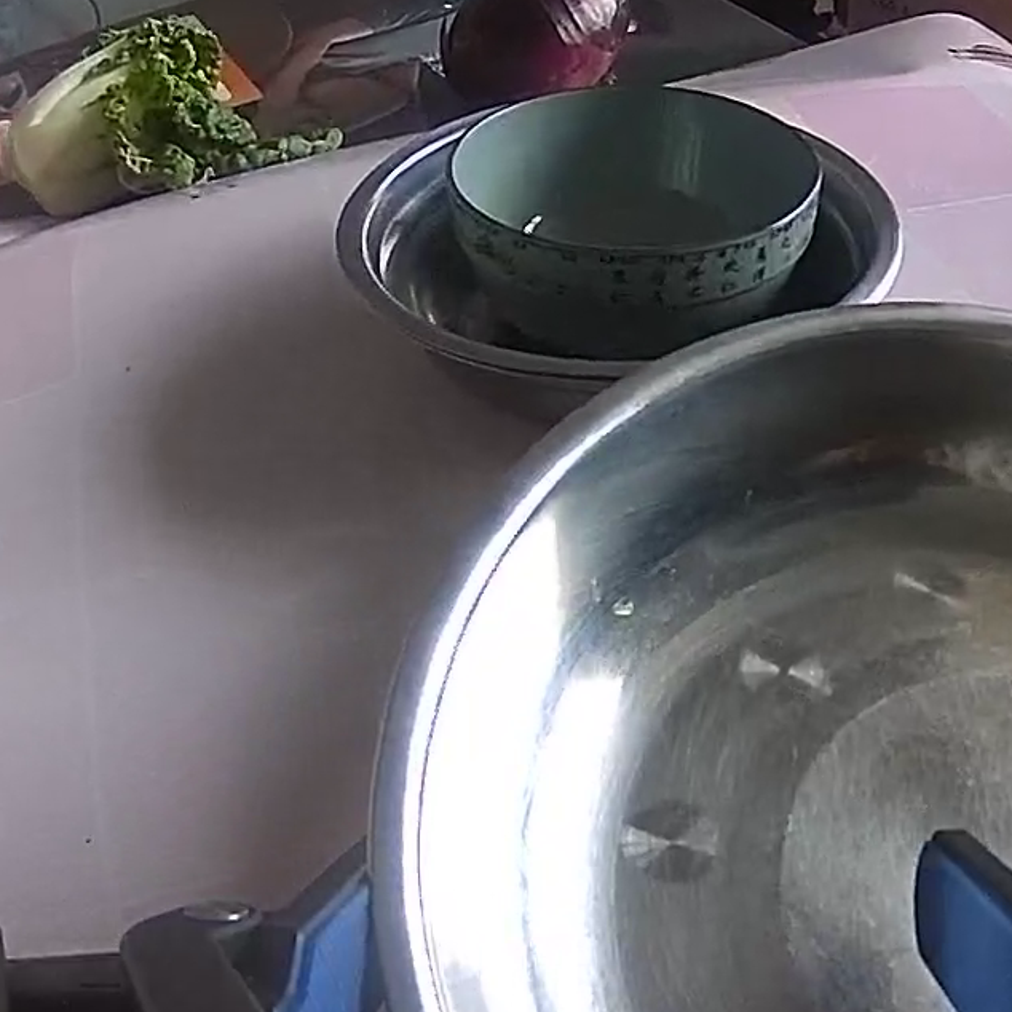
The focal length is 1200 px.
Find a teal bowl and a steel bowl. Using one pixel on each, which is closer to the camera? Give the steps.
Teal bowl: at (591, 211), depth ≈ 39.1 cm
Steel bowl: at (848, 586), depth ≈ 19.6 cm
Compare the depths: 19.6 < 39.1
Closer: steel bowl
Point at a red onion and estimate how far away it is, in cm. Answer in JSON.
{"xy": [546, 24], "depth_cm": 55.0}
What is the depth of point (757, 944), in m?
0.16
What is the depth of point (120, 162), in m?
0.49
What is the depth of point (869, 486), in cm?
20.3
